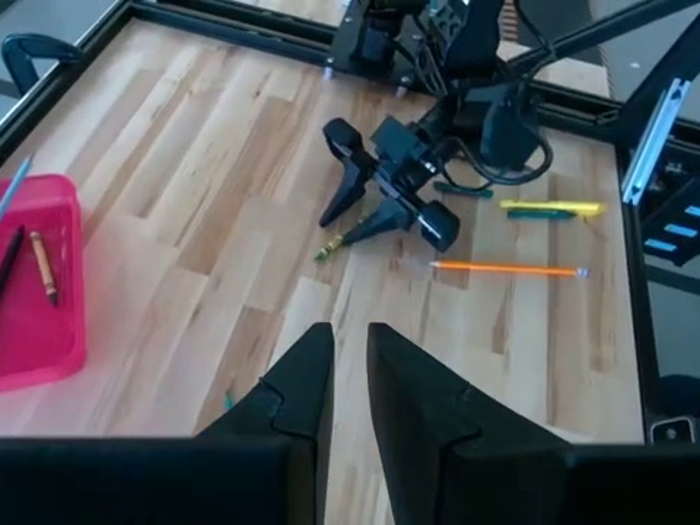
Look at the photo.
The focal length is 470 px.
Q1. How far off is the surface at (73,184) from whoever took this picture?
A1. about 0.468 m

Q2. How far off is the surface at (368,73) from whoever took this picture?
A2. about 0.676 m

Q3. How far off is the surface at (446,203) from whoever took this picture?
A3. about 0.587 m

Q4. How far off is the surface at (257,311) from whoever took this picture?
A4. about 0.467 m

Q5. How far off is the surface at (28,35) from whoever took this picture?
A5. about 0.557 m

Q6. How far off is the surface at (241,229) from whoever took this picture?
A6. about 0.515 m

